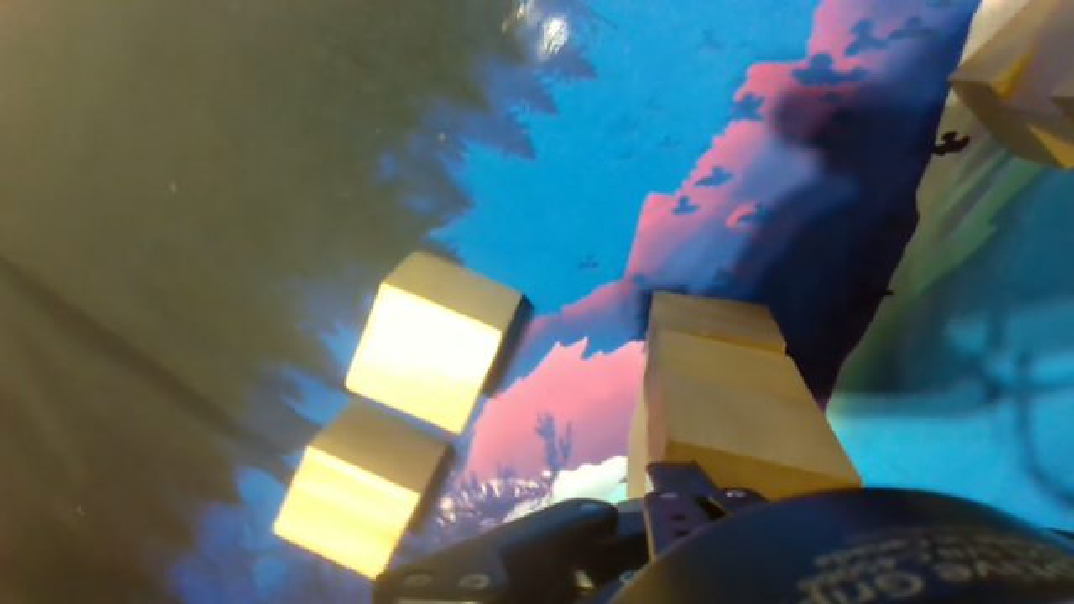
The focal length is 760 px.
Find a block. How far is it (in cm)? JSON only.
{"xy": [442, 316], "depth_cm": 34.5}
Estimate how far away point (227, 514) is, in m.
0.461
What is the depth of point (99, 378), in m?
0.441
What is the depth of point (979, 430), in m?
0.396
